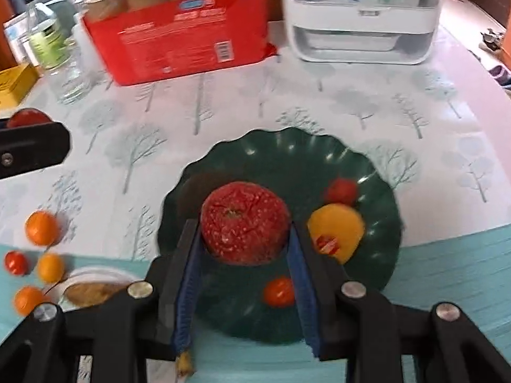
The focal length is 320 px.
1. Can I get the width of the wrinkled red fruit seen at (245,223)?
Roughly 0.032 metres.
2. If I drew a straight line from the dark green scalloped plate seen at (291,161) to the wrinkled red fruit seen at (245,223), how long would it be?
Roughly 0.263 metres.
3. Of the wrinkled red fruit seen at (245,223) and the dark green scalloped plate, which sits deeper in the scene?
The dark green scalloped plate.
